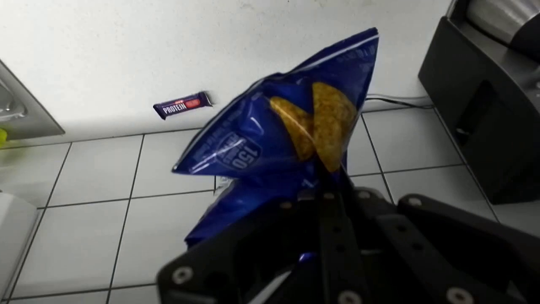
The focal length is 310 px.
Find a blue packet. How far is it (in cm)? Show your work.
Location: (284, 126)
Opposite edges: (264, 78), (306, 165)
Apparent size = √((306 − 264)² + (165 − 78)²) = 97 px
Actual size ≈ 4.8 cm
Distance = focal length × actual size ÷ apparent size = 310 × 4.8 ÷ 97 = 15.3 cm
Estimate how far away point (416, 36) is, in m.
0.68
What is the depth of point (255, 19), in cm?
61.7
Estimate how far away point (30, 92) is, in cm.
71.4
